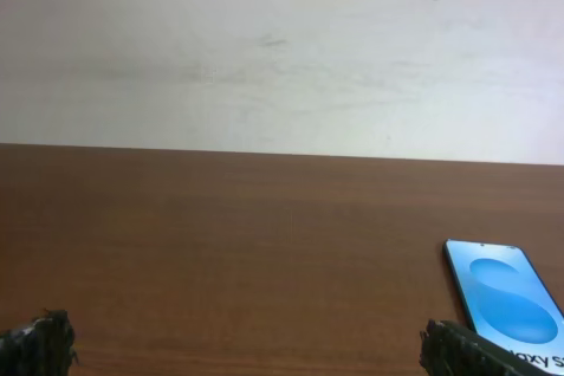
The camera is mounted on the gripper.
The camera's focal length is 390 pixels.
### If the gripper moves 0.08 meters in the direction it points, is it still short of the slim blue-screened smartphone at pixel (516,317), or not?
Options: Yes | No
Yes

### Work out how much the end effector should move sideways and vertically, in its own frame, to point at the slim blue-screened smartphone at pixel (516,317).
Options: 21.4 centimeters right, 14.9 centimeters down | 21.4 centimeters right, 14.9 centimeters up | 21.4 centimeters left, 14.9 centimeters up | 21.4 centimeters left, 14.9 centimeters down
21.4 centimeters right, 14.9 centimeters down

